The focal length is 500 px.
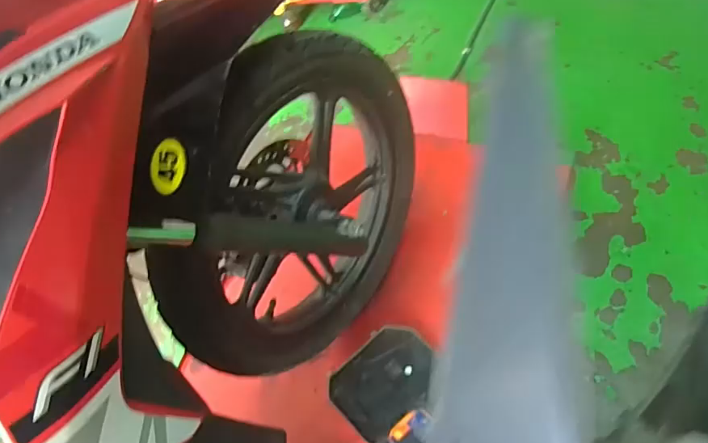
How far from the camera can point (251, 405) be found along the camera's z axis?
814 mm

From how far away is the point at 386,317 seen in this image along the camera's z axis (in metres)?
0.811

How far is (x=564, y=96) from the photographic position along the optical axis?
3.545 ft

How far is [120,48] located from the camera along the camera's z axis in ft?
0.905

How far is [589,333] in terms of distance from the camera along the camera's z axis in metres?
0.806

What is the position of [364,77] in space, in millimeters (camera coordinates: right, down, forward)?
(11, -192, 639)

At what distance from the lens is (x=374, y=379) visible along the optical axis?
76.7cm

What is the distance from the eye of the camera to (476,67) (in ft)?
4.177

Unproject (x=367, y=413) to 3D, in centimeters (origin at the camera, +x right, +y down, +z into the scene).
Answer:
(2.0, 30.0, 73.8)

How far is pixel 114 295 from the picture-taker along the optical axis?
0.286 metres

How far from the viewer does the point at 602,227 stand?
909 millimetres
